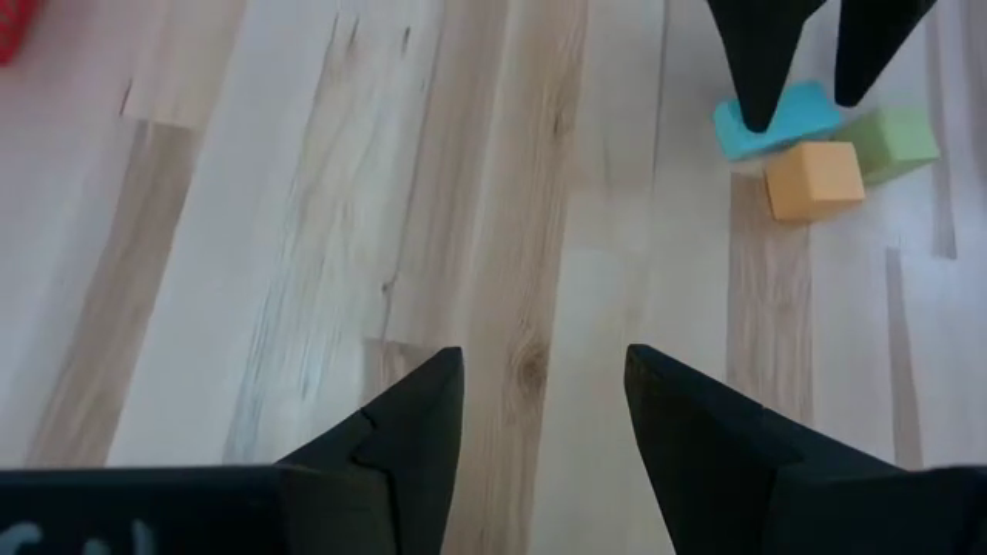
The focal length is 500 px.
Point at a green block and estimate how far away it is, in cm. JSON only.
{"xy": [892, 137], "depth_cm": 24.9}
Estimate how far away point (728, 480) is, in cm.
6.7
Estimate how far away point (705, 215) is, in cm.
25.9
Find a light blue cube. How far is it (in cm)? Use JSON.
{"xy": [807, 114], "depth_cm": 26.2}
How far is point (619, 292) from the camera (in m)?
0.243
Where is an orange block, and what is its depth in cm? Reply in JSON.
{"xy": [813, 171], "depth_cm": 23.8}
